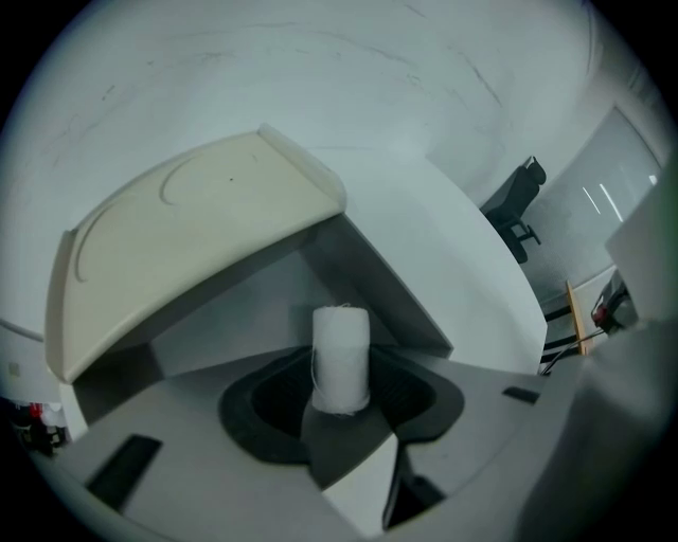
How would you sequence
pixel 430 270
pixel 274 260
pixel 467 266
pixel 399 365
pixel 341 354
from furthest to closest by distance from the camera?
pixel 467 266 > pixel 430 270 > pixel 274 260 > pixel 341 354 > pixel 399 365

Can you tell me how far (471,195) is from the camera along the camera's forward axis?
34.31 inches

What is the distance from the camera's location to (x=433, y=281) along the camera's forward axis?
18.1 cm

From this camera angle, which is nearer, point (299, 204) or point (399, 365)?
point (399, 365)

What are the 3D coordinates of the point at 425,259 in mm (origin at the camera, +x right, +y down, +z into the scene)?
(110, -12, 193)

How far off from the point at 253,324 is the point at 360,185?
0.23 metres

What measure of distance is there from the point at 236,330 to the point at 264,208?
9.5 cm

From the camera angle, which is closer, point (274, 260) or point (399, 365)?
point (399, 365)

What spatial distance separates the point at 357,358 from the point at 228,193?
0.14 metres

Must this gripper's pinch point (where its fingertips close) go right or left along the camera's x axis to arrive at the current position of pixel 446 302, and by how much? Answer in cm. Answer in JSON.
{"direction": "right", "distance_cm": 12.1}

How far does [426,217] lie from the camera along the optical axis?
24.0cm

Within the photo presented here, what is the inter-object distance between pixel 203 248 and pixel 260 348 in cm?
8.3

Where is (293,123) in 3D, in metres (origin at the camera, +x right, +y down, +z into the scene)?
(-0.076, -0.241, 0.203)

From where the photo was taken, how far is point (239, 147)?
0.12 m

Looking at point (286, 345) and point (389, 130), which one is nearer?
point (286, 345)

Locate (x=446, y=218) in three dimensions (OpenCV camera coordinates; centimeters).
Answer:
(19.9, -9.6, 26.1)

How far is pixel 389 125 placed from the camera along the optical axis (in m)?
0.27

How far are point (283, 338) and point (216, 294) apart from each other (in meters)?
0.07

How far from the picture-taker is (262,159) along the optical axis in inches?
4.46

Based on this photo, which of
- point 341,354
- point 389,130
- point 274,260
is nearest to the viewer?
point 341,354

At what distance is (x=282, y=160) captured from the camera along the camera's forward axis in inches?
4.64

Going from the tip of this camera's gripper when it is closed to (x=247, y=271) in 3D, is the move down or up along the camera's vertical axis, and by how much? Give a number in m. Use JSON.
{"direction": "up", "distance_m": 0.052}

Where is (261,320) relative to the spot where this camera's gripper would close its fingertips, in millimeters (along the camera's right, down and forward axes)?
(-72, -12, 8)

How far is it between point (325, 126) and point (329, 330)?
12.85 inches

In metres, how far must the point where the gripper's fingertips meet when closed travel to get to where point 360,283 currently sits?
0.06

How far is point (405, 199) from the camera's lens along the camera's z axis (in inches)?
9.70

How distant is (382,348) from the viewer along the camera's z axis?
0.09 m
